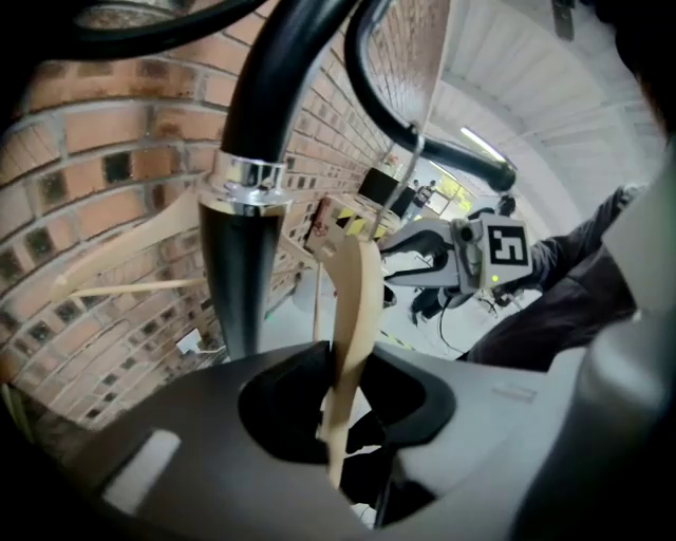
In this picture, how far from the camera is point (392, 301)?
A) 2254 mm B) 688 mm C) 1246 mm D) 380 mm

C)

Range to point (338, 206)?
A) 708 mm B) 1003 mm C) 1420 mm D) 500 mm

A)

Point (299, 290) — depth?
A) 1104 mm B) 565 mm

A)

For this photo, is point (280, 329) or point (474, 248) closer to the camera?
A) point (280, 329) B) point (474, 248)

B)

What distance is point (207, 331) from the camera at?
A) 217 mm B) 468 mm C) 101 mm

B)

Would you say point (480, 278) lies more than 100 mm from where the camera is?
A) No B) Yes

B)

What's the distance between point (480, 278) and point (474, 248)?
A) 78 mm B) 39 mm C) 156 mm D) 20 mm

B)

